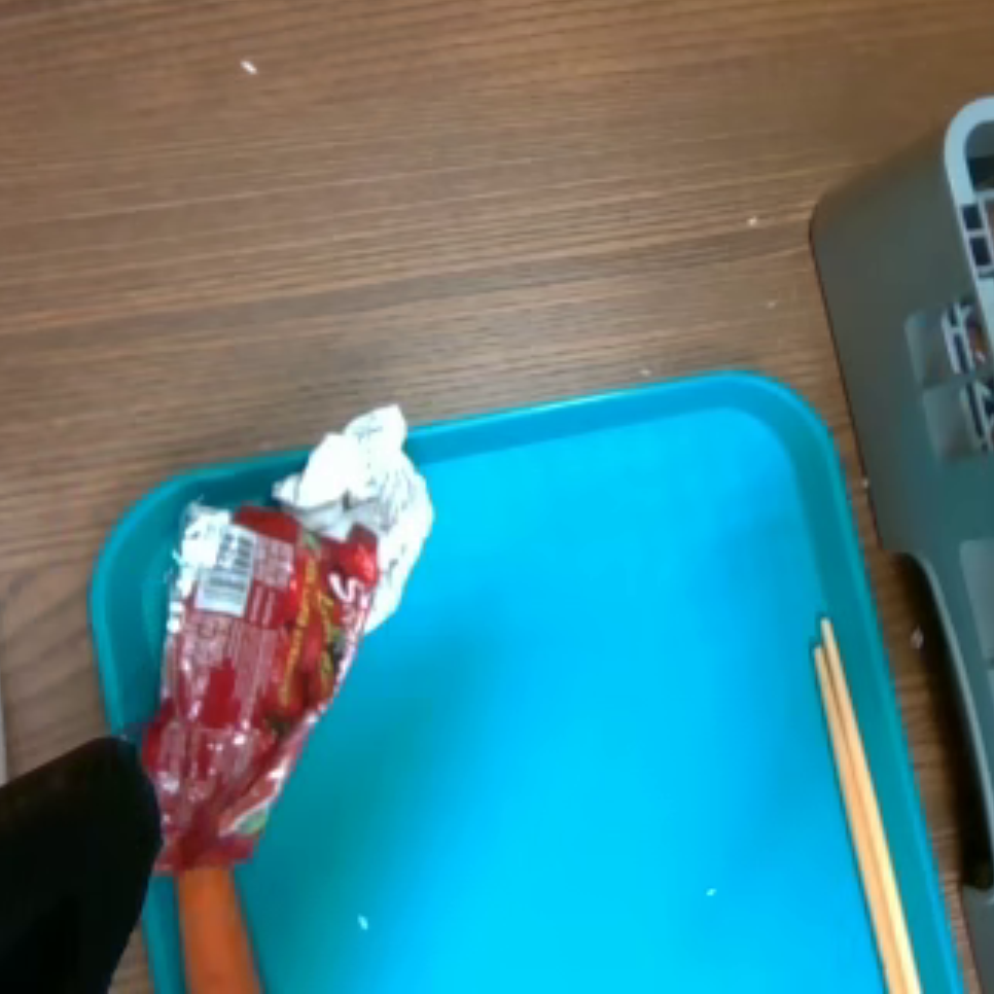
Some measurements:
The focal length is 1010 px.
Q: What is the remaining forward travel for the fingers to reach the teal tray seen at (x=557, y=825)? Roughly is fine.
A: About 22 centimetres, forward only.
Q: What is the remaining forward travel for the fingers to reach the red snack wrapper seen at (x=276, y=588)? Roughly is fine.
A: About 23 centimetres, forward only.
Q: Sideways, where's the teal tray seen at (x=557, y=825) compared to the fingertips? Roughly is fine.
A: Around 3 centimetres to the left.
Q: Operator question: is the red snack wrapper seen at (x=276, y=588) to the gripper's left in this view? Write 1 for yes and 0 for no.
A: 1
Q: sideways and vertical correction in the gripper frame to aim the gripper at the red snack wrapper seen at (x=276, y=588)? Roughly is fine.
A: It's 13 centimetres to the left and 13 centimetres down in the gripper's frame.
